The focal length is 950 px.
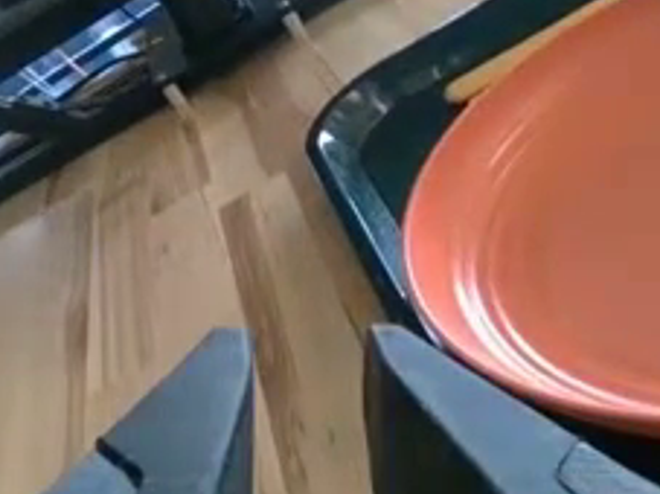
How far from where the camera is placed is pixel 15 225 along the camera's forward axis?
27.12 inches

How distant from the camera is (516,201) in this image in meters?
0.383

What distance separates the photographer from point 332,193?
445mm

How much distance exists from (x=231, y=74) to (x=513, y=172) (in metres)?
0.370

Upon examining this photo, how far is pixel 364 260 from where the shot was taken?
1.286 ft

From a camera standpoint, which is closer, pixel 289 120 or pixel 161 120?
pixel 289 120

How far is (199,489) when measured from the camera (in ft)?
0.217

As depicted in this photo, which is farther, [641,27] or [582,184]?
[641,27]

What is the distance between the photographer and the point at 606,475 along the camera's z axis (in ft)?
0.239

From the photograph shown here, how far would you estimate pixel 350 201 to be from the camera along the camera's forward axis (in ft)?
1.410

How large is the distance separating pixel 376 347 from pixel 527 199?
0.962 ft

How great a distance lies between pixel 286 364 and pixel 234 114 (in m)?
0.293

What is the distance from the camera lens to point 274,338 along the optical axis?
0.416 m

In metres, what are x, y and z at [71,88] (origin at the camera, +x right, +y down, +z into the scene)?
(-0.244, -0.150, 0.862)

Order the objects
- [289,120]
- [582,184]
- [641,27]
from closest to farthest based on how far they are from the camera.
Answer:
[582,184] → [641,27] → [289,120]

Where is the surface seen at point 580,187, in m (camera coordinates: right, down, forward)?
(0.097, -0.024, 0.382)

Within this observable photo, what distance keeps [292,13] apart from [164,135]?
141 mm

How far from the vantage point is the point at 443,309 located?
1.054 ft

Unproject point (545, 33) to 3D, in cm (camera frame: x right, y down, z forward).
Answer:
(11.0, -11.1, 49.8)

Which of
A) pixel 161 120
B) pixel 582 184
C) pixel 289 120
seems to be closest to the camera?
pixel 582 184

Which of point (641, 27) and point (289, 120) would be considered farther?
point (289, 120)

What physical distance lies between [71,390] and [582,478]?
1.378 feet

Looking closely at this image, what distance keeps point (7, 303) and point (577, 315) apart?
383mm
